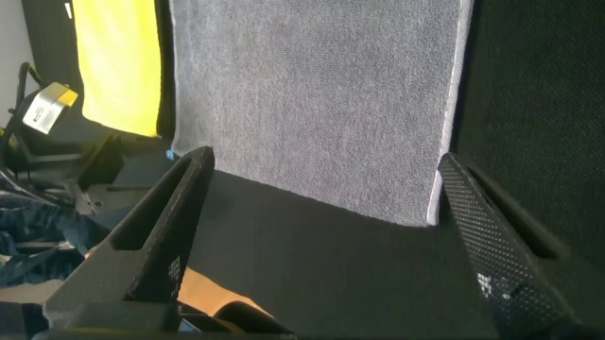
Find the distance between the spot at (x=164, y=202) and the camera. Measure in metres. The camera is 0.10 metres from the spot at (x=164, y=202).
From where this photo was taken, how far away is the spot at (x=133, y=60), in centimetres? Estimated at 44 centimetres.
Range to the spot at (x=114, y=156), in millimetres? 383 millimetres, roughly.
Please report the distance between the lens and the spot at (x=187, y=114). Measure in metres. Looks like 0.38 metres.
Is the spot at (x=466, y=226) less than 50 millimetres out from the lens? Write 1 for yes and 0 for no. 0
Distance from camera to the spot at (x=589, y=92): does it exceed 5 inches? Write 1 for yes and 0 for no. 1
